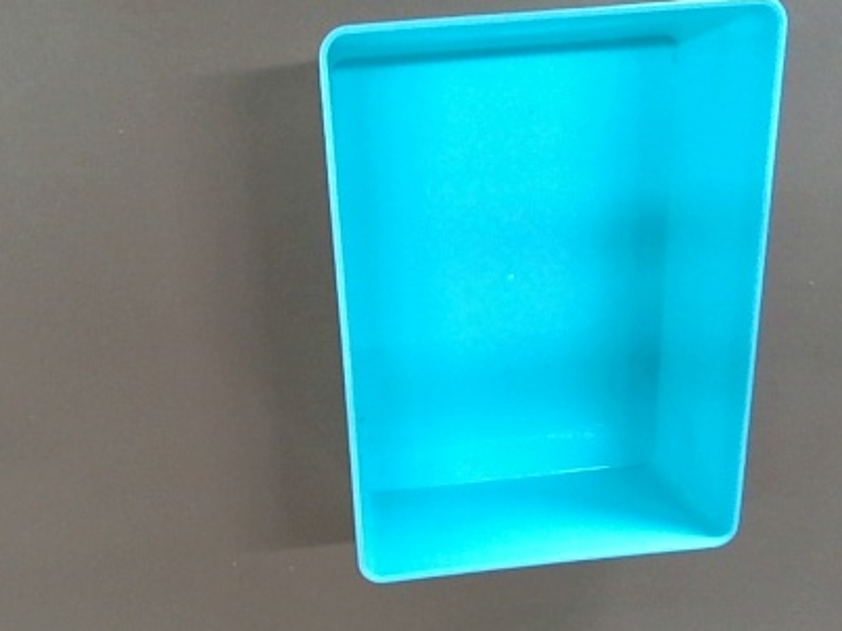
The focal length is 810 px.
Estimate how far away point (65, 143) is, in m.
0.503
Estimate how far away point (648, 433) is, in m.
0.593
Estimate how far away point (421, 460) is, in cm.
58.9
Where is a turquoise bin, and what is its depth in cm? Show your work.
Location: (552, 178)
Edges: (338, 304), (761, 275)
Span in the image = sqrt((761 - 338)**2 + (304 - 275)**2) = 424 px
True span ~ 25.8 cm
Distance from the camera = focal length * true span / span in the image = 810 * 25.8 / 424 = 49.3 cm
